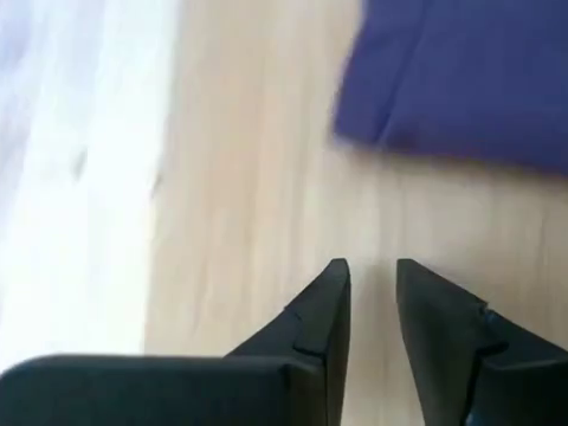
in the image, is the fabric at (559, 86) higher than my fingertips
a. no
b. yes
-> b
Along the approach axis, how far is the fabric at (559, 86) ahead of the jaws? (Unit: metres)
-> 0.014 m.
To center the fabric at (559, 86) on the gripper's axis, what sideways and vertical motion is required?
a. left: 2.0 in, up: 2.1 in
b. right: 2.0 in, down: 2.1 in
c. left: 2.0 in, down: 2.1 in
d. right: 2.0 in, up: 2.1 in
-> d
